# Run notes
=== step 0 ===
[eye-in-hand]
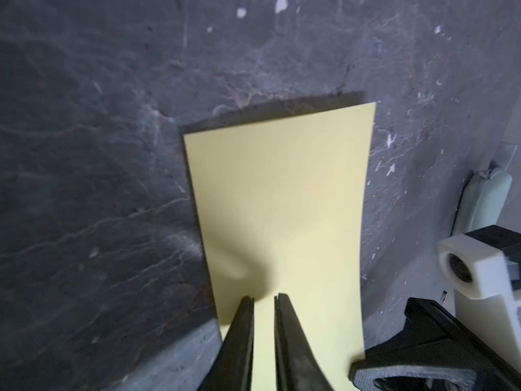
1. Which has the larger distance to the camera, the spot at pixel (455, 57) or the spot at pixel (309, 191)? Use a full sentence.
Comparing the spot at pixel (455, 57) with the spot at pixel (309, 191), the object at greater depth is the spot at pixel (455, 57).
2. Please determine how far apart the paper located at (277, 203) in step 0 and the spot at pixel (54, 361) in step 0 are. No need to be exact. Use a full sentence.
The segment joining the paper located at (277, 203) in step 0 and the spot at pixel (54, 361) in step 0 has a length of 0.08m.
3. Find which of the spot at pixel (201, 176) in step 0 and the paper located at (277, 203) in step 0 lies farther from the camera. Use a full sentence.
Of the spot at pixel (201, 176) in step 0 and the paper located at (277, 203) in step 0, the one farther from the camera is the paper located at (277, 203) in step 0.
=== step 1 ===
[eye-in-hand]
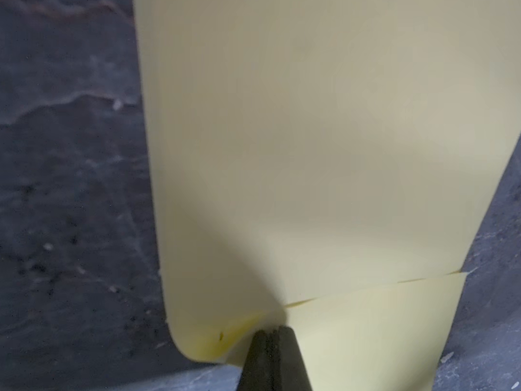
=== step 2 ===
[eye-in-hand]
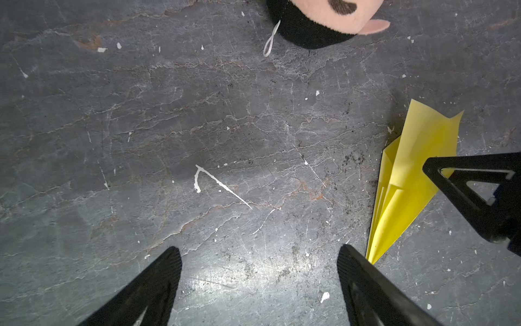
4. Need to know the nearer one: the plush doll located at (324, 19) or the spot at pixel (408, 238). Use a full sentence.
The nearer to the camera, of the plush doll located at (324, 19) and the spot at pixel (408, 238), is the plush doll located at (324, 19).
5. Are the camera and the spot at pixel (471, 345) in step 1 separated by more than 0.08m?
Yes.
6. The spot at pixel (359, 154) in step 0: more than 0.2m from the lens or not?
No.
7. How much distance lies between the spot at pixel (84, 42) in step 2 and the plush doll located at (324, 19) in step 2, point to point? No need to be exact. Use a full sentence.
The direct distance between the spot at pixel (84, 42) in step 2 and the plush doll located at (324, 19) in step 2 works out to 0.21m.
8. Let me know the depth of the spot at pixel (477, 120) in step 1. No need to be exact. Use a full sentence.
Along the camera's viewing axis, the spot at pixel (477, 120) in step 1 is 0.09m out.
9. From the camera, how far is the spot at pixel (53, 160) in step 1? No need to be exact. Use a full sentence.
The camera's distance to the spot at pixel (53, 160) in step 1 comes out to 0.06m.
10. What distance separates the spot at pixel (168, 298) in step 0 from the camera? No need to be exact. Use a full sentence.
As far as I can tell, the spot at pixel (168, 298) in step 0 is 0.08m from the camera.
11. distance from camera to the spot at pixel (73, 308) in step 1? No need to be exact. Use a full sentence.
The estimated depth of the spot at pixel (73, 308) in step 1 from the camera is 0.07m.
